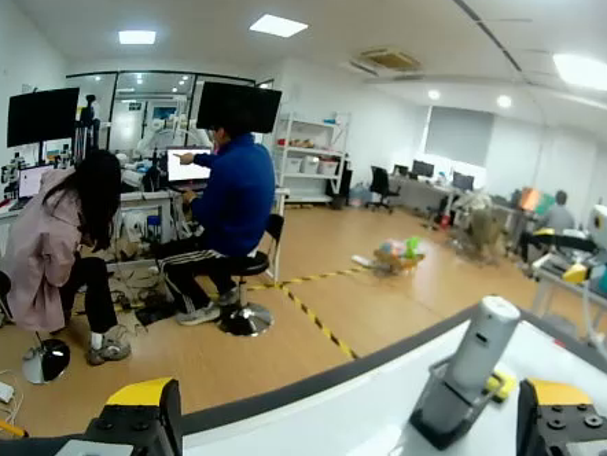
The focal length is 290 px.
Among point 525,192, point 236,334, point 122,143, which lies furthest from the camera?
point 122,143

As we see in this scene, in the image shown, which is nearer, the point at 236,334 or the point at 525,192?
the point at 236,334

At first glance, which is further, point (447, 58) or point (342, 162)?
point (342, 162)

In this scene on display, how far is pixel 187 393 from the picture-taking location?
1129 millimetres

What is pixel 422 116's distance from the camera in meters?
5.606

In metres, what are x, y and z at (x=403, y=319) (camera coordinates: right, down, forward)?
(0.704, 0.653, 1.922)

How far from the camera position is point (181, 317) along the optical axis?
163.4 cm

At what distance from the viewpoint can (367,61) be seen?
401.6cm

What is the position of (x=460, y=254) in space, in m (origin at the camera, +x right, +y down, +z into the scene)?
(2.150, 0.340, 3.576)

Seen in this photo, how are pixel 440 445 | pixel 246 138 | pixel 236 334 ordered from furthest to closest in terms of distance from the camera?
pixel 236 334 > pixel 246 138 > pixel 440 445

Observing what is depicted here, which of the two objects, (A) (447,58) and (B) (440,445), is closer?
(B) (440,445)

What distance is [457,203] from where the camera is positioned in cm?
398.6

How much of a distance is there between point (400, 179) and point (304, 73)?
2.739m

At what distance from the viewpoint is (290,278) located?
2395 millimetres

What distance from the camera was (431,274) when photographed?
280.1 cm

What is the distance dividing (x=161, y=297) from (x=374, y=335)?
4.858ft

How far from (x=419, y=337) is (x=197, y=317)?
148.6 centimetres

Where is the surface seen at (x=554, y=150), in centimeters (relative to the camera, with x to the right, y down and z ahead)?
(391.7, -142.2, 327.9)

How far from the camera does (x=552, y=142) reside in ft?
10.780

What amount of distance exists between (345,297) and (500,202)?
3.618 metres

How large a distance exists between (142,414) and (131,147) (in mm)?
5798

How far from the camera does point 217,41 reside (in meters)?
3.812

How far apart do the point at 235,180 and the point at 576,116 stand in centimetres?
456.4
